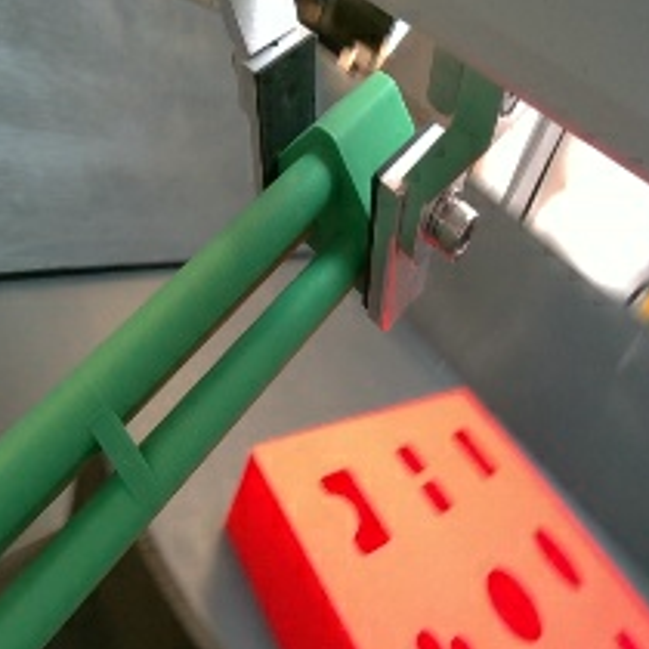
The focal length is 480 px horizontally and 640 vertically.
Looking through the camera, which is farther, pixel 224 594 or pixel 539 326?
pixel 539 326

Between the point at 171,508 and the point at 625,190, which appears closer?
the point at 171,508

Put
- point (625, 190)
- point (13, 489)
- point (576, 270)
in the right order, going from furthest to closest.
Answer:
point (625, 190), point (576, 270), point (13, 489)

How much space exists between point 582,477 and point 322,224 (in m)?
0.45

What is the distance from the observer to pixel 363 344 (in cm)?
50.4

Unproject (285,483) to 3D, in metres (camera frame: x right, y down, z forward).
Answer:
(-0.021, 0.064, 0.258)

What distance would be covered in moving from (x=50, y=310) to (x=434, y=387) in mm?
362

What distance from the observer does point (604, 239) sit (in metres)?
0.53

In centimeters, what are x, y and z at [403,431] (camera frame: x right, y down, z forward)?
(5.5, 5.7, 34.1)

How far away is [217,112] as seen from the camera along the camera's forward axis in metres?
0.50

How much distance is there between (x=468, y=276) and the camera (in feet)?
1.79

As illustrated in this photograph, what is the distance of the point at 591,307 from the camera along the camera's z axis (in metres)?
0.48

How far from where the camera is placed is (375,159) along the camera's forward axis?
12.5cm

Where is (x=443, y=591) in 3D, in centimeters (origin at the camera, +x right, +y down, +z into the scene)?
(6.4, 10.8, 25.8)

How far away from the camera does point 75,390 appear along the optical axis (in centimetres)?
9.4

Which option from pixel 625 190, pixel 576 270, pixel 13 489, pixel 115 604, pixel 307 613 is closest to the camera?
pixel 13 489

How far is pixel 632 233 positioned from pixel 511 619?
379 millimetres

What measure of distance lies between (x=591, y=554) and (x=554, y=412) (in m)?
0.17

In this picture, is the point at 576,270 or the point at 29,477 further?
the point at 576,270

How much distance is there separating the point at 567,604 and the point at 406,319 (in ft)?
1.03

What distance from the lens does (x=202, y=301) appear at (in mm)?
106

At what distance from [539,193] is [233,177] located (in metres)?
0.35

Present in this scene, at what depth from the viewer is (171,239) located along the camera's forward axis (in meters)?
0.43
